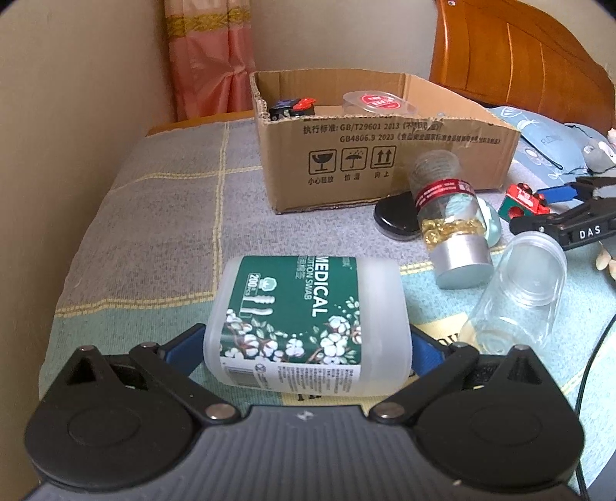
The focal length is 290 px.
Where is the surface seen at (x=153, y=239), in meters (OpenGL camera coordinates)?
(-0.117, 0.015, -0.199)

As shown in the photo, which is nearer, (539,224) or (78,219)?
(539,224)

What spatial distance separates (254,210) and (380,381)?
0.167 meters

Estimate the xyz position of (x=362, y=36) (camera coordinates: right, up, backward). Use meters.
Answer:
(0.215, 0.840, -0.827)

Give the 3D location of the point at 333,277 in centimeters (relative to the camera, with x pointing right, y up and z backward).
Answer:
(1.2, -0.8, -12.6)

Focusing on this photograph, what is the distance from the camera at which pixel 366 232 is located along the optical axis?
0.211 metres

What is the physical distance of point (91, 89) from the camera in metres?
0.267

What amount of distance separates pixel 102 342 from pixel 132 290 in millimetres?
42

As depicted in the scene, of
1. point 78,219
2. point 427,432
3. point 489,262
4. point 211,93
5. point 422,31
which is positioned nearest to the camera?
point 427,432

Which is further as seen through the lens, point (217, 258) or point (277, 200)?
point (277, 200)

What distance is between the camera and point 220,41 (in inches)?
21.18

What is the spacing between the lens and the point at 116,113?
35.6cm

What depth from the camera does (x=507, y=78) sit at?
2.592 ft

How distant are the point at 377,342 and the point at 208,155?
0.277 meters

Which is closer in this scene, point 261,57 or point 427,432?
point 427,432

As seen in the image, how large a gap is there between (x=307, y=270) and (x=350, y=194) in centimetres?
11.6

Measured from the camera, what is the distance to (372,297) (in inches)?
4.58

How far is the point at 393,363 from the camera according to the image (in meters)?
0.101

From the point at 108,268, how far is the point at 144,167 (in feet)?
0.510

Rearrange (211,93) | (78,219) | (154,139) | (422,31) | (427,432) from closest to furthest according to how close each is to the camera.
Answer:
1. (427,432)
2. (78,219)
3. (154,139)
4. (211,93)
5. (422,31)

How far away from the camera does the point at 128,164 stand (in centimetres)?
28.9

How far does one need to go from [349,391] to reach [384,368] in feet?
0.058

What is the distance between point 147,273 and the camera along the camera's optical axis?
0.580 ft
